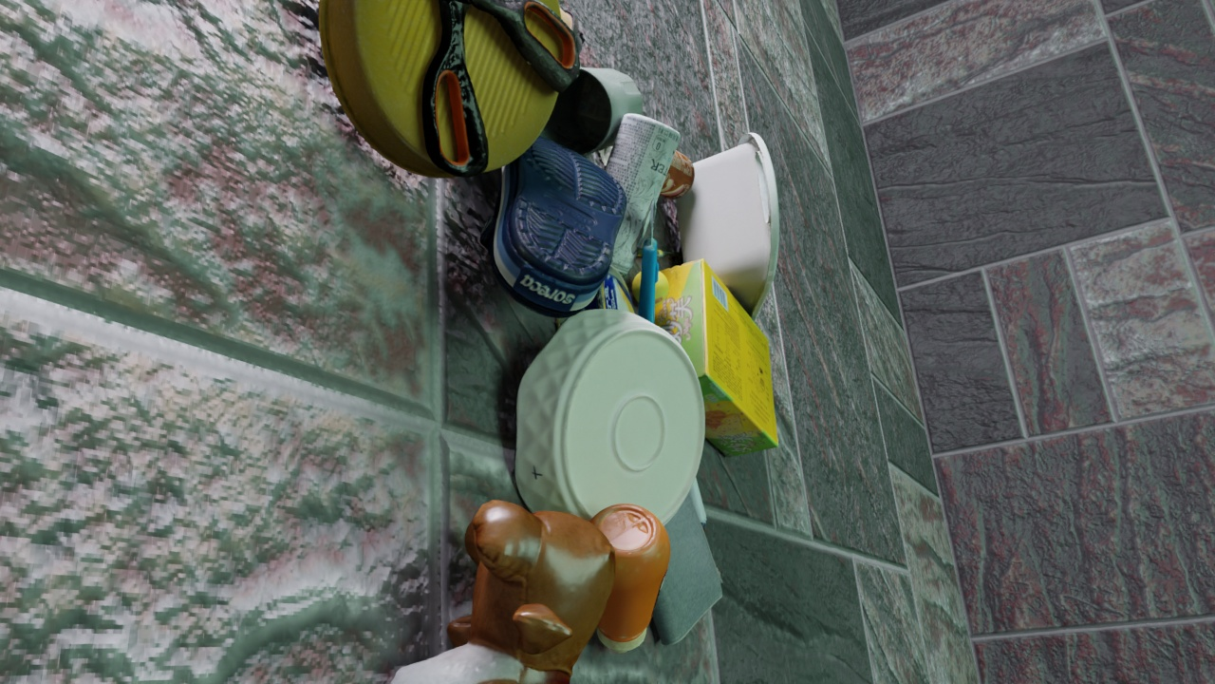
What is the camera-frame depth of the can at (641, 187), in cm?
83.2
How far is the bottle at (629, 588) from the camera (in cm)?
67.3
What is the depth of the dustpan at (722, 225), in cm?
110.7
